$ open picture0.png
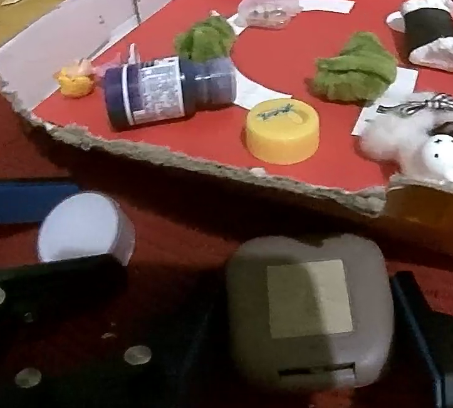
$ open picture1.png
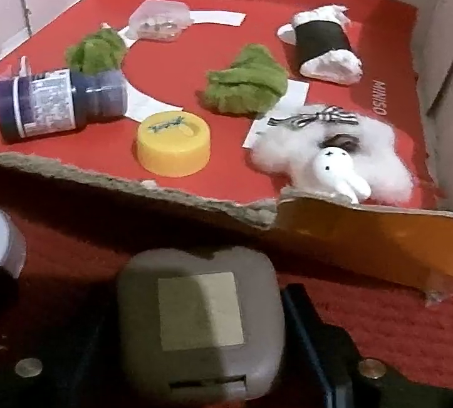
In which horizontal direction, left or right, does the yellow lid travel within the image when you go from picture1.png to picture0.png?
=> right
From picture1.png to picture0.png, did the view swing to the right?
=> no
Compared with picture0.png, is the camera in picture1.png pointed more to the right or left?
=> right
